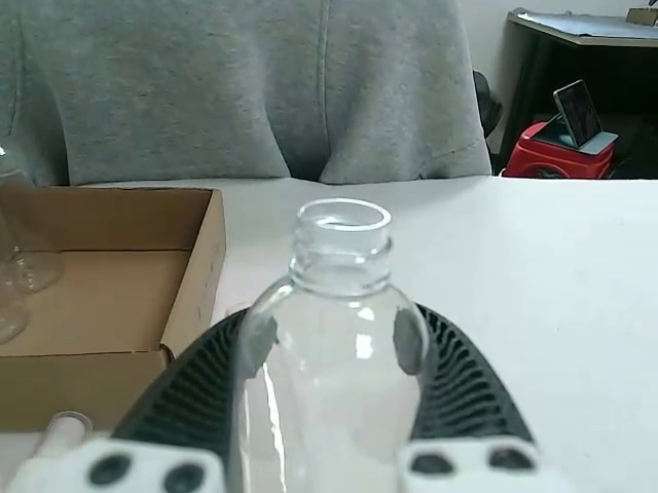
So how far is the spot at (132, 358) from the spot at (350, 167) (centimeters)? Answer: Around 36 cm.
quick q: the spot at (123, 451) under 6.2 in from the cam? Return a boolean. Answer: true
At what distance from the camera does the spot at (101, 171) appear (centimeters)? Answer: 50 cm or so.
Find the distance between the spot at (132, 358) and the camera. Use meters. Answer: Roughly 0.23 m.
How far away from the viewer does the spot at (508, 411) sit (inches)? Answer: 4 in, roughly.
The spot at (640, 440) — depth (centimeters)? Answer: The camera is 26 cm from the spot at (640, 440).
